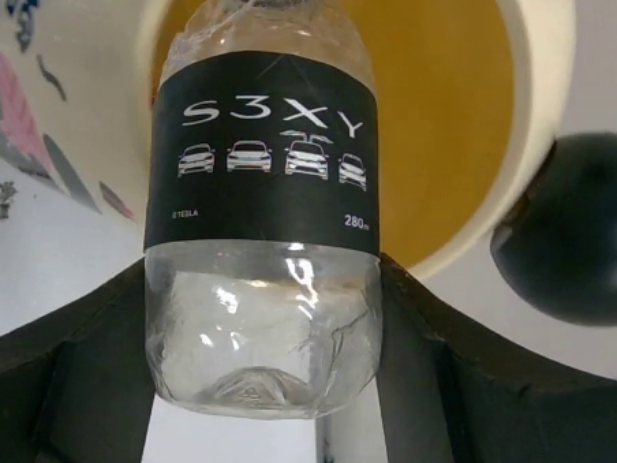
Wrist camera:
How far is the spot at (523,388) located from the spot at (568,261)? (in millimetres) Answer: 145 millimetres.
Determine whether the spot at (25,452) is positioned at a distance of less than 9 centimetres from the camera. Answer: Yes.
